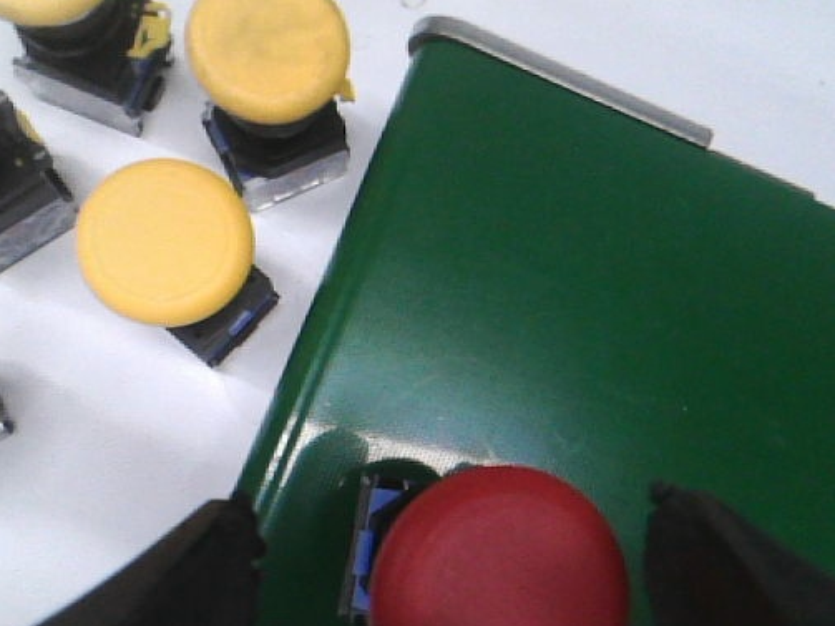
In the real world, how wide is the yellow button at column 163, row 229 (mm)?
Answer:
37
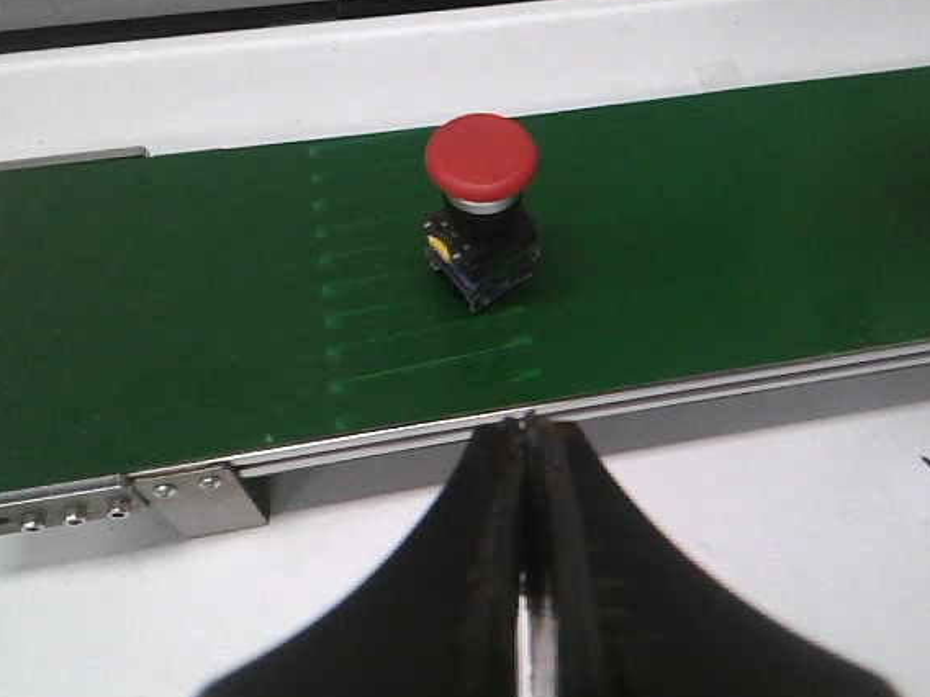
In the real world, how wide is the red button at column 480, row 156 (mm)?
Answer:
38
